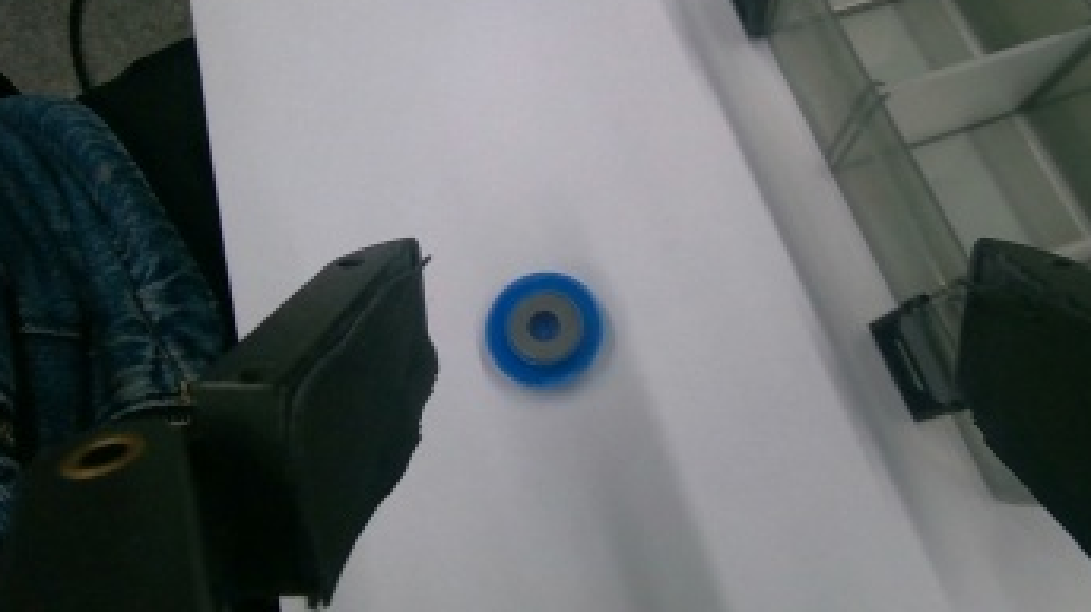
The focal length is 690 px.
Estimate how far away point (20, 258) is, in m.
0.222
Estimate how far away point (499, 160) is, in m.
0.195
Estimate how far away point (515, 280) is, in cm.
17.6
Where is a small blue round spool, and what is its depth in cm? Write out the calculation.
Pixel: (543, 318)
Edge pixels: (486, 329), (601, 329)
Span in the image = 601 - 486 = 115 px
Real span ≈ 2.9 cm
Distance = focal length · real span / span in the image = 690 · 2.9 / 115 = 17.4 cm
